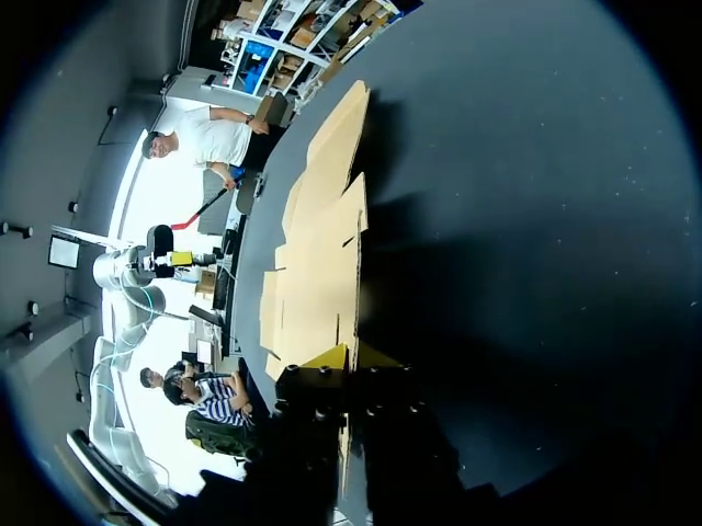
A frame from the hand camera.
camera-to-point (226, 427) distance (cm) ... 128
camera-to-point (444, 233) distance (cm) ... 13
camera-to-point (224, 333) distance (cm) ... 129
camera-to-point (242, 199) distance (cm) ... 164
